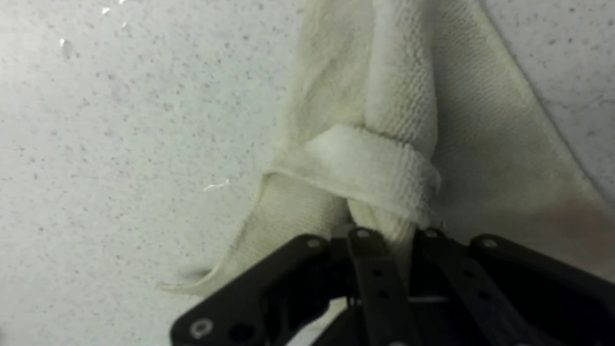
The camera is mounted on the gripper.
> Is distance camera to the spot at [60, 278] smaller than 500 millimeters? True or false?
true
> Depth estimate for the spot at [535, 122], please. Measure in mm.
154 millimeters
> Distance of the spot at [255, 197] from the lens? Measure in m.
0.187 meters
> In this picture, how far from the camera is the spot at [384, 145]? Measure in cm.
14.2 centimeters
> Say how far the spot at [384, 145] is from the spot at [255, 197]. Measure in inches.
3.1 inches
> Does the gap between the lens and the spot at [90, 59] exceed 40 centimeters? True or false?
false
